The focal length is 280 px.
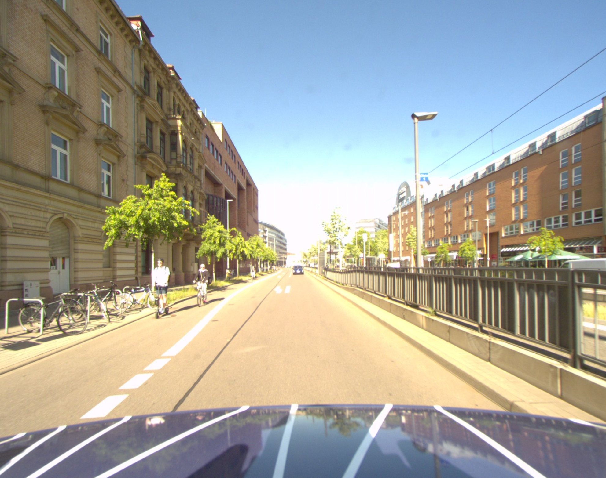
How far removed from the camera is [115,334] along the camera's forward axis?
7.31m

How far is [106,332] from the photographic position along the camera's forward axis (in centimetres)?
735

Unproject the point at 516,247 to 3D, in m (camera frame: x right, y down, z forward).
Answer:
(33.49, 1.53, 44.92)

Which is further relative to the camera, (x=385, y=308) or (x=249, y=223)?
(x=249, y=223)

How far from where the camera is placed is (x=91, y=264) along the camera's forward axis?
44.2 feet

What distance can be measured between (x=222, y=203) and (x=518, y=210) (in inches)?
1848

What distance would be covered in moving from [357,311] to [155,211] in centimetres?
1064

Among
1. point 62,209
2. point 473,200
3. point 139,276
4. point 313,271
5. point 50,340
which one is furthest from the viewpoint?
point 473,200

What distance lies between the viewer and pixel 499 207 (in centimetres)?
4895

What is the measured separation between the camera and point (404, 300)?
704 cm

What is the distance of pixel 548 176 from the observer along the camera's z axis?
3993cm

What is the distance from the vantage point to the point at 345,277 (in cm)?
1554

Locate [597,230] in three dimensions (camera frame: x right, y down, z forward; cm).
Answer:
(3353, -81, 3299)

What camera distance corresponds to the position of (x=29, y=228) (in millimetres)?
10504

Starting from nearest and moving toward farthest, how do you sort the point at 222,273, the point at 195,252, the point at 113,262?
1. the point at 113,262
2. the point at 195,252
3. the point at 222,273

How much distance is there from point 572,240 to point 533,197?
8.36 metres

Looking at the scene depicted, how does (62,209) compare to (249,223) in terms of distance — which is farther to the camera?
(249,223)

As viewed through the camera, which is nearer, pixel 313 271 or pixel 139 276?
pixel 139 276

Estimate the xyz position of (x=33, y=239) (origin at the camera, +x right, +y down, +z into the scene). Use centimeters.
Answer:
(-1048, 4, 1055)

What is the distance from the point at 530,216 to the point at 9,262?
180 feet

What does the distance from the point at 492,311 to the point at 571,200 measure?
4506cm

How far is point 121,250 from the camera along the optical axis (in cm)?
1585

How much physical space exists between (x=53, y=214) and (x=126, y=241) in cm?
336
